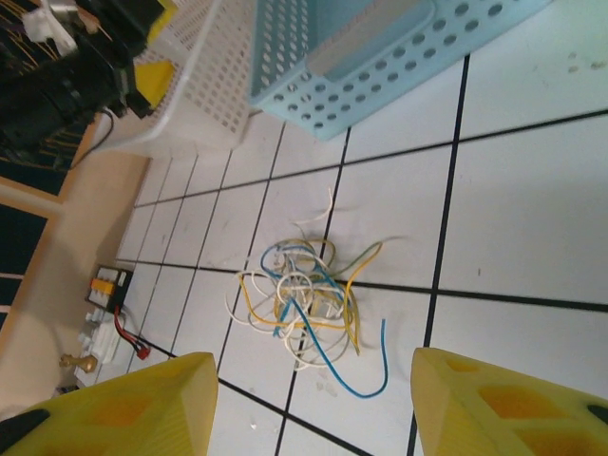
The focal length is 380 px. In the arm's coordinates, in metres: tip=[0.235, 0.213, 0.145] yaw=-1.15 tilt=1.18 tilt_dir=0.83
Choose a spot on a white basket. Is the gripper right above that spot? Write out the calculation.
White basket: at (201, 114)
Where the gripper would land: (510, 409)
Offset right in the picture ≈ -0.203 m
Offset up in the picture ≈ 0.300 m
Picture right, in the arm's axes = (cos(yaw), sin(yaw)) = (cos(-1.15), sin(-1.15)) = (0.408, -0.913)
Picture up, in the arm's axes = (-sin(yaw), cos(yaw)) = (0.913, 0.408)
Move = offset right × picture right + offset up × picture up = -0.203 × (0.408, -0.913) + 0.300 × (0.913, 0.408) = (0.191, 0.308) m
New position = tip + move = (0.235, 0.213) + (0.191, 0.308) = (0.426, 0.521) m
Distance to move = √(0.191² + 0.308²) = 0.362 m
Lined up (within 0.02 m)? 0.362 ≥ 0.02, so no
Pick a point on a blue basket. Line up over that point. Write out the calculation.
Blue basket: at (334, 61)
Where the gripper would land: (510, 409)
Offset right in the picture ≈ -0.023 m
Offset up in the picture ≈ 0.204 m
Picture right, in the arm's axes = (cos(yaw), sin(yaw)) = (cos(-1.15), sin(-1.15)) = (0.408, -0.913)
Picture up, in the arm's axes = (-sin(yaw), cos(yaw)) = (0.913, 0.408)
Move = offset right × picture right + offset up × picture up = -0.023 × (0.408, -0.913) + 0.204 × (0.913, 0.408) = (0.177, 0.104) m
New position = tip + move = (0.235, 0.213) + (0.177, 0.104) = (0.412, 0.317) m
Distance to move = √(0.177² + 0.104²) = 0.205 m
Already lined up (within 0.02 m)? 0.205 ≥ 0.02, so no
